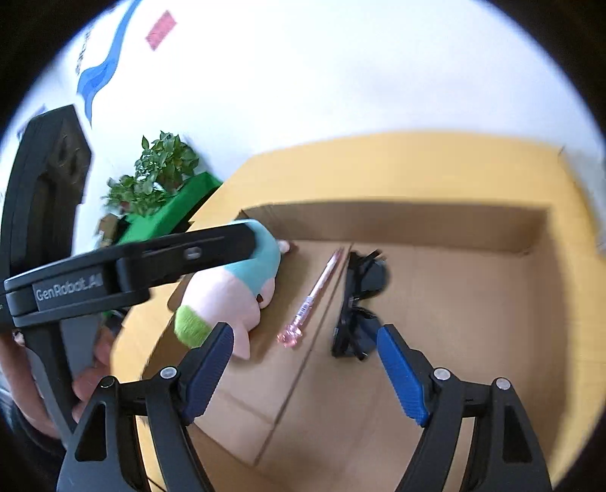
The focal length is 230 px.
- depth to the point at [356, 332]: 22 centimeters
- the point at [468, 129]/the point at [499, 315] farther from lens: the point at [468, 129]
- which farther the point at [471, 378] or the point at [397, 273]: the point at [397, 273]
